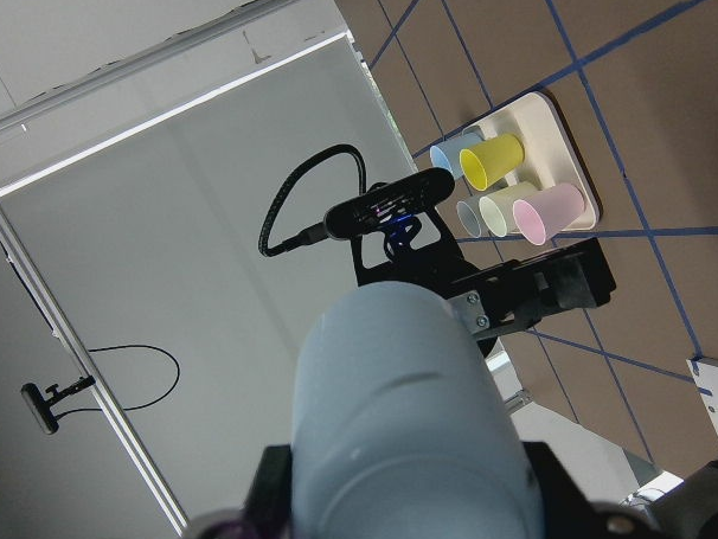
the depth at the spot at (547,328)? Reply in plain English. Judging by eye, the spot at (547,328) is 45.7 in from the camera.
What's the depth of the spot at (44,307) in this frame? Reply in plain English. From the viewpoint of this photo, the spot at (44,307) is 47.2 in away.
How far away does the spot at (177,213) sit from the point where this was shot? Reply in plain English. The z-distance from the camera to the spot at (177,213) is 91.6 in.
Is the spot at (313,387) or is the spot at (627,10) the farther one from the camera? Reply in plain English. Of the two, the spot at (313,387) and the spot at (627,10), the farther is the spot at (627,10).
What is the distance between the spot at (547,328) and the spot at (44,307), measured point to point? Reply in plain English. Measured point to point, the spot at (547,328) and the spot at (44,307) are 42.6 in apart.
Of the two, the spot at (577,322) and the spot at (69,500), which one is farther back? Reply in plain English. Measured from the camera, the farther of the spot at (577,322) and the spot at (69,500) is the spot at (69,500).
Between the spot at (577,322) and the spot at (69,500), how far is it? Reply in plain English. Measured point to point, the spot at (69,500) and the spot at (577,322) are 85.2 in apart.
